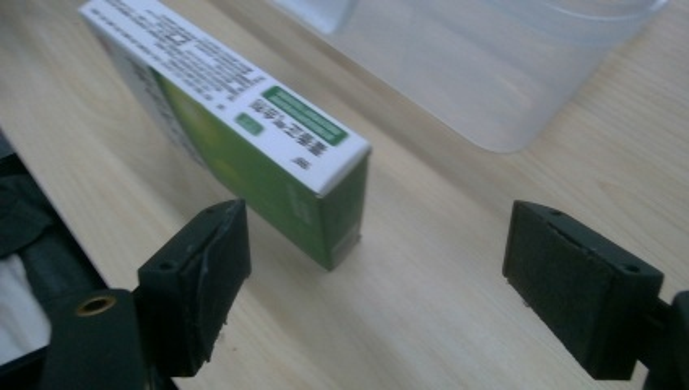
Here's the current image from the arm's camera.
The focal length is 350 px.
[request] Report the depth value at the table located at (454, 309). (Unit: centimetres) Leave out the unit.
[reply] 19
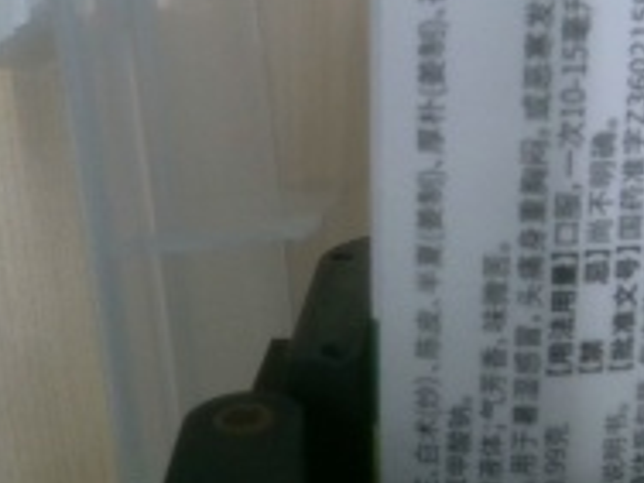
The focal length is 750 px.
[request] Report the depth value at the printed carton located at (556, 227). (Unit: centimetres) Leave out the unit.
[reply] 6
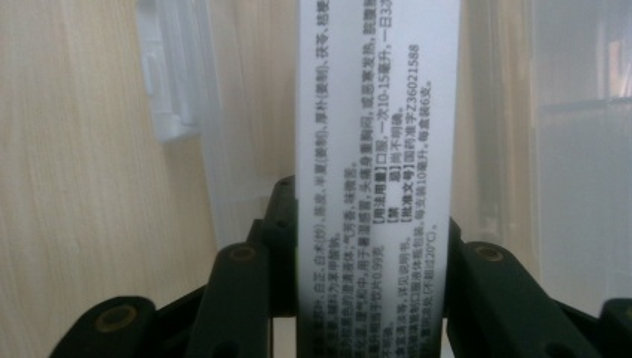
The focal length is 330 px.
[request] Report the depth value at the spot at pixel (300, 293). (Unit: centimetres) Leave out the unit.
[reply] 7
